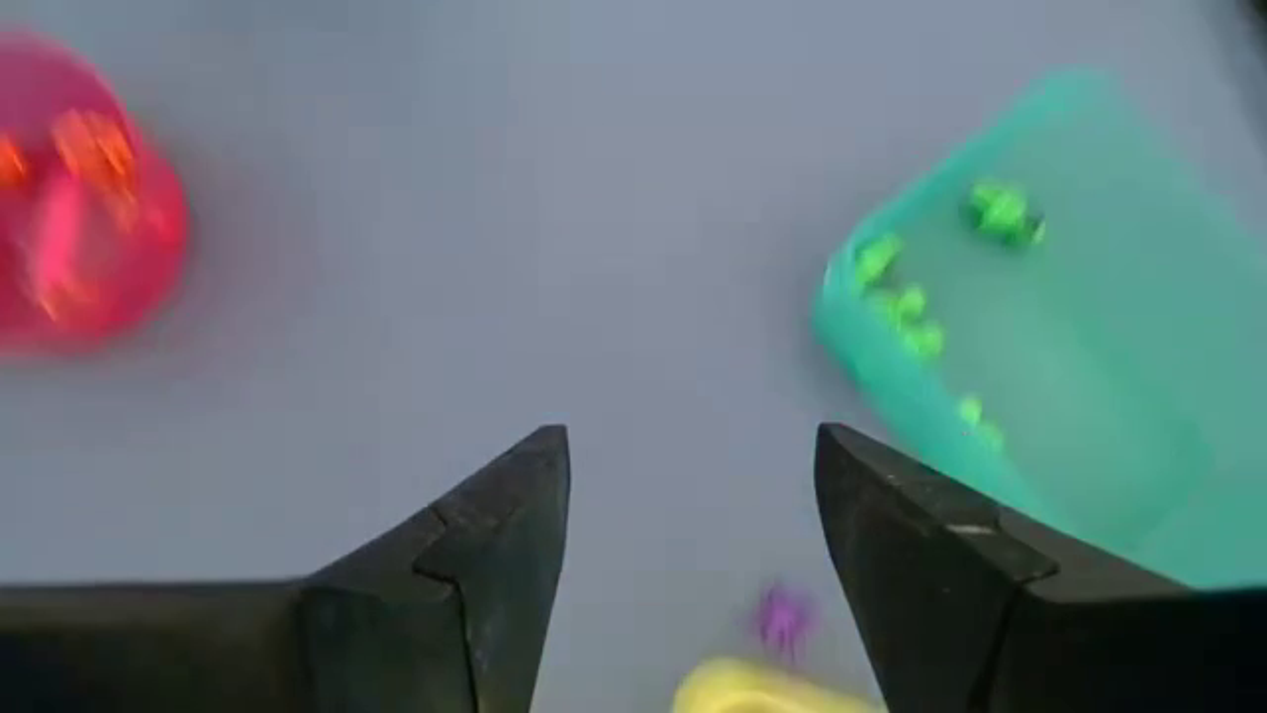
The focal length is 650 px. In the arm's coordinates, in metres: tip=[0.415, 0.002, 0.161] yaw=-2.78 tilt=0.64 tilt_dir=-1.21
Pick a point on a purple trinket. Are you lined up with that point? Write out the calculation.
Purple trinket: at (784, 614)
Going straight down, the gripper lands at: (657, 508)
Error right in the image ≈ 0.051 m
Error up in the image ≈ -0.042 m
Image right, in the arm's axes = (cos(yaw), sin(yaw)) = (cos(-2.78), sin(-2.78)) = (-0.935, -0.354)
Image up, in the arm's axes = (-sin(yaw), cos(yaw)) = (0.354, -0.935)
Move = error right · image right + error up · image up = 0.051 · (-0.935, -0.354) + (-0.042) · (0.354, -0.935) = (-0.063, 0.021) m
New position = tip + move = (0.415, 0.002) + (-0.063, 0.021) = (0.352, 0.023) m
Length of the move = √((-0.063)² + 0.021²) = 0.066 m
Lined up (within 0.02 m)? 0.066 ≥ 0.02, so no
